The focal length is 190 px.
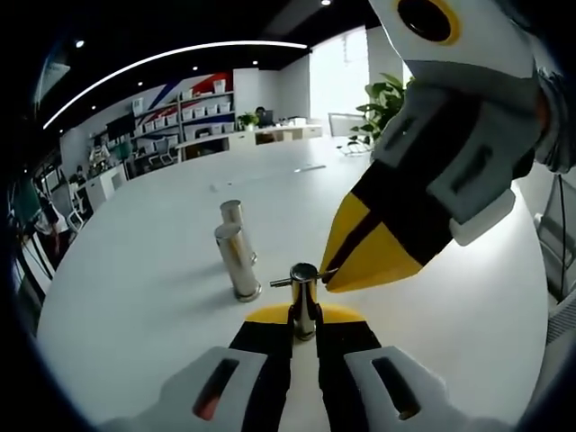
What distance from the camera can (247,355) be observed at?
5.6 cm

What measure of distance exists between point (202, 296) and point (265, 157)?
22.31 inches

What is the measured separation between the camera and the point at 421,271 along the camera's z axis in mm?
162

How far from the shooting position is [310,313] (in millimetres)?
102

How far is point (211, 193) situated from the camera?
14.45 inches

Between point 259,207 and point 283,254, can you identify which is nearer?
point 283,254

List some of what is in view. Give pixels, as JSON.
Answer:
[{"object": "thin cotter pin", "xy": [278, 283]}]

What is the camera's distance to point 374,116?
2.175 ft

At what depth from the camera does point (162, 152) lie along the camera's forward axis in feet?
12.111

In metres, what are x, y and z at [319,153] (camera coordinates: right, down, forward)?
(0.070, -0.248, 0.674)

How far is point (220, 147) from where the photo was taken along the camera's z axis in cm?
427.5

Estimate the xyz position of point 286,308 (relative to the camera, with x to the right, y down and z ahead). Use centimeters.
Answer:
(-0.7, 4.9, 9.8)

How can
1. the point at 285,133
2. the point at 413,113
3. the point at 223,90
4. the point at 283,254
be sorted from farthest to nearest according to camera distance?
the point at 223,90
the point at 285,133
the point at 283,254
the point at 413,113

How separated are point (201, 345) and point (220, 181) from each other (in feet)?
1.314

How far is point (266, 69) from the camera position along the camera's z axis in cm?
429.9

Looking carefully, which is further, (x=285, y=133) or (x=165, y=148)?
(x=165, y=148)

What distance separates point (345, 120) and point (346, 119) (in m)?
0.019
